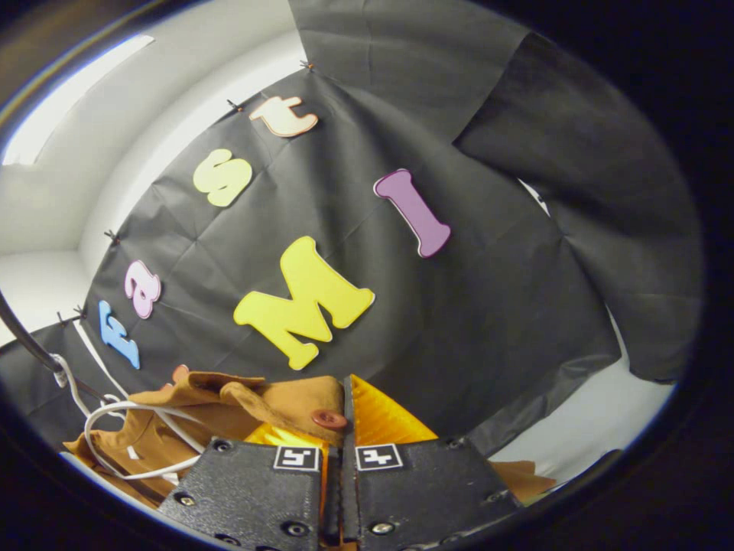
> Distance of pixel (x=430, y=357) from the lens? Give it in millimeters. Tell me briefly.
Close to 716 mm.
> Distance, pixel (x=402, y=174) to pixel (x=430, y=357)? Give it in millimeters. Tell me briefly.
Close to 648 mm.
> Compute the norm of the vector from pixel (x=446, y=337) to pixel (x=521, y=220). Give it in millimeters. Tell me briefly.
515 mm or so.
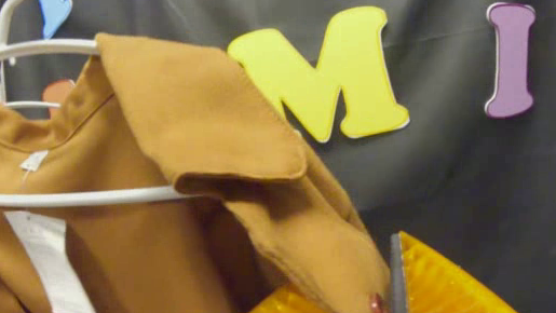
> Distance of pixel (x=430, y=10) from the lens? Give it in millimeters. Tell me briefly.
Close to 634 mm.
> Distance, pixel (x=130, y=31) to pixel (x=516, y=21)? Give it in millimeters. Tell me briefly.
Close to 938 mm.
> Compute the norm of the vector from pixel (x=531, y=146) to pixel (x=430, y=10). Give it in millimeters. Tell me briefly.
442 mm or so.
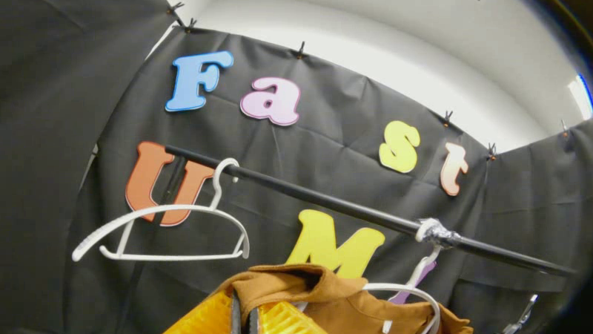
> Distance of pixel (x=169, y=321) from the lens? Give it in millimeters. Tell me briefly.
Close to 560 mm.
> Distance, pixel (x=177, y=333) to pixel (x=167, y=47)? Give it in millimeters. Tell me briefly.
Close to 1165 mm.
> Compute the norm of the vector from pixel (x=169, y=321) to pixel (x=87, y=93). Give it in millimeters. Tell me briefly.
981 mm or so.
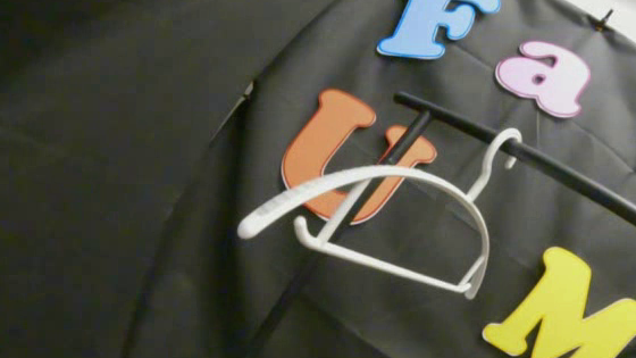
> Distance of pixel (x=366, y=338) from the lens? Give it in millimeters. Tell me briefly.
Close to 654 mm.
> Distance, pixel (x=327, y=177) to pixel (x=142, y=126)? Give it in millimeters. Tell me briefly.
Close to 693 mm.
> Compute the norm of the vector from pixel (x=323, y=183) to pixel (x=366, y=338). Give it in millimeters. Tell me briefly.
584 mm or so.
